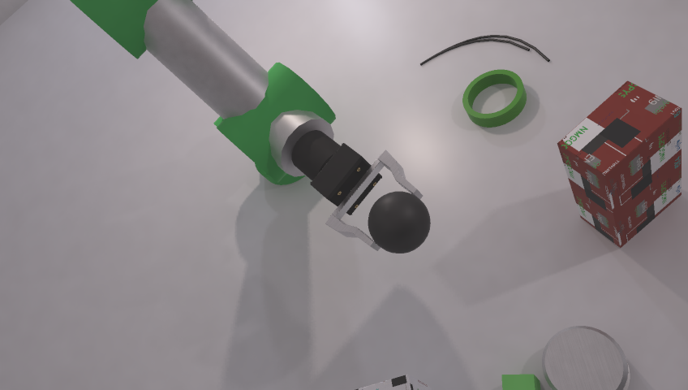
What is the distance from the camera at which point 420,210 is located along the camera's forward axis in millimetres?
538

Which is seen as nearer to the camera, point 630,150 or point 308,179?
point 630,150

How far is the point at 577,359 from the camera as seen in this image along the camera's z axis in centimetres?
56.4

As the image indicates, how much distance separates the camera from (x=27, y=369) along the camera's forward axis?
1073 millimetres

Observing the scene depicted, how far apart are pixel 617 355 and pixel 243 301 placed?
22.19 inches

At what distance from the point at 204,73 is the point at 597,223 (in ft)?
1.662

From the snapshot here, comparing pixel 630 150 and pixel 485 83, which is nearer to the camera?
pixel 630 150

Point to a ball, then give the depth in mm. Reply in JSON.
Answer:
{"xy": [399, 222], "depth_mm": 528}

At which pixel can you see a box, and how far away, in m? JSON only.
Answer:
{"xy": [625, 162], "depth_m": 0.505}

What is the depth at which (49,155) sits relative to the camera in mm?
1502

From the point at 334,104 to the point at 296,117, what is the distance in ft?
1.264

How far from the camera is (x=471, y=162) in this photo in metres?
0.793

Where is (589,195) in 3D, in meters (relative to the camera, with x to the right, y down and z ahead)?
(0.272, 0.000, 0.580)

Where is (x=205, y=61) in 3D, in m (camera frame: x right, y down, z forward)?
(-0.166, -0.160, 0.626)

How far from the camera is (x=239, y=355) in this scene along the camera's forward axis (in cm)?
82.9

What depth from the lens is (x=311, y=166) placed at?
0.613 meters

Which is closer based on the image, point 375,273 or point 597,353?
point 597,353

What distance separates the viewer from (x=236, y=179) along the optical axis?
3.420 feet

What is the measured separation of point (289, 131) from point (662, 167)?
1.350 ft
